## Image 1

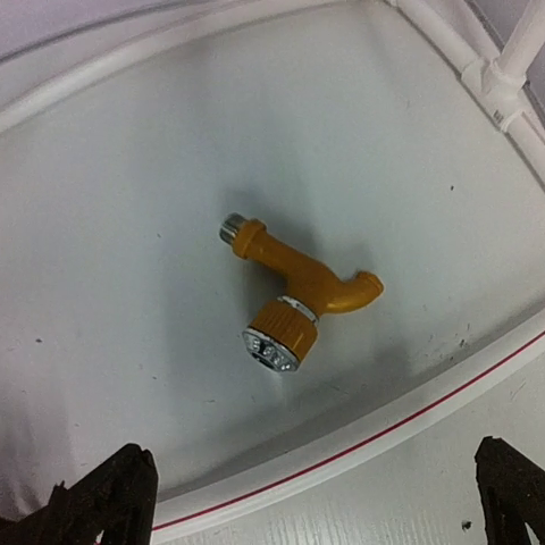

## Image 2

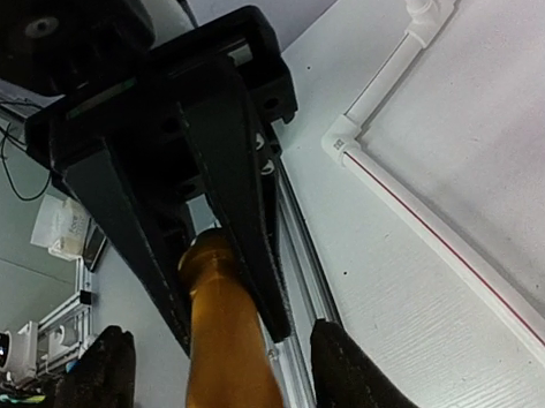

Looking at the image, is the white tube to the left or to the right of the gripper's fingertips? right
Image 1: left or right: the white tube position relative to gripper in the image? right
